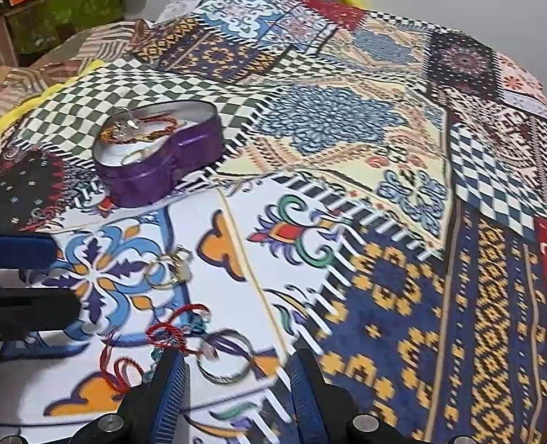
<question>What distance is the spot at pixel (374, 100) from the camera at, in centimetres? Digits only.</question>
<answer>31.8</answer>
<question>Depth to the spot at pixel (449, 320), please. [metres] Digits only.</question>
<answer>0.160</answer>
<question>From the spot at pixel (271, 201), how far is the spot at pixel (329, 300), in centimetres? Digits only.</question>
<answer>6.6</answer>
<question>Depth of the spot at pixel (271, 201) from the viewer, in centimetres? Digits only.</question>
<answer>18.7</answer>
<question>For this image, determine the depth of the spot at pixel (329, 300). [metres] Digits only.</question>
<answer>0.147</answer>
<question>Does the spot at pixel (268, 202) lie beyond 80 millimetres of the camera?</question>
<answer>yes</answer>
